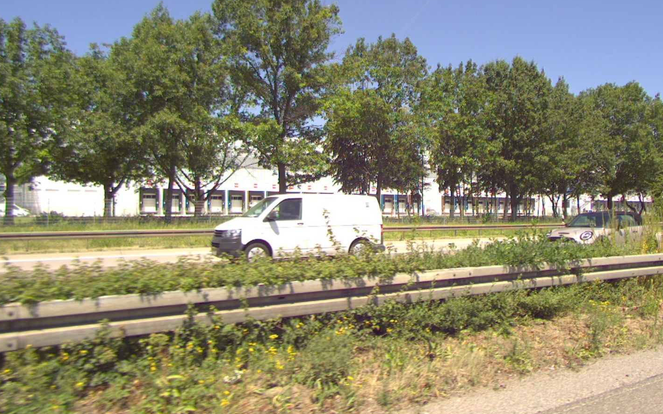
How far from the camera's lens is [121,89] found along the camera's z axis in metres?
30.0

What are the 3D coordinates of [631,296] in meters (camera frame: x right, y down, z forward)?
(4.19, 1.20, 6.17)

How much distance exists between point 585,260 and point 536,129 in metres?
49.2

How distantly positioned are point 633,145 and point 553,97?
50.9ft

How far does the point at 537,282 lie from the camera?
5476mm

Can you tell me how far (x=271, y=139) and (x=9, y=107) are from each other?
18160 mm

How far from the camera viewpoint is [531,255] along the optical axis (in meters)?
5.33

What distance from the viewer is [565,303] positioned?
18.5ft

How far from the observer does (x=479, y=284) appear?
4.99m

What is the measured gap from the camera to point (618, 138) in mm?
56475

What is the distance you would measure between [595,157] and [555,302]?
57266 millimetres

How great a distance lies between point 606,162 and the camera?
5425 centimetres

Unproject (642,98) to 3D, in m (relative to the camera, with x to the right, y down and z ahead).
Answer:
(43.15, -14.43, 60.44)

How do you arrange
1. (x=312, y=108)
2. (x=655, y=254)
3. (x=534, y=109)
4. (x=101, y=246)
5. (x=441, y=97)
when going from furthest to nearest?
1. (x=534, y=109)
2. (x=441, y=97)
3. (x=312, y=108)
4. (x=101, y=246)
5. (x=655, y=254)

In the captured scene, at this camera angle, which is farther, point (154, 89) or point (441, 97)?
point (441, 97)

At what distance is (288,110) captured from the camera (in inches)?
1574

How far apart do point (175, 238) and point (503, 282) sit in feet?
69.4

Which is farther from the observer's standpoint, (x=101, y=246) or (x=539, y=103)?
(x=539, y=103)

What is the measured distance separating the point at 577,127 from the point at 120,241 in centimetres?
4848

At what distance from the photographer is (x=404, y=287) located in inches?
180

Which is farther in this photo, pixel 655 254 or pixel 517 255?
pixel 655 254

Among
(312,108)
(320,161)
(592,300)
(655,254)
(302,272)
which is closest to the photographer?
(302,272)

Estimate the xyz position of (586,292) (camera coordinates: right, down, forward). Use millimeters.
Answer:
(3405, 1098, 5946)
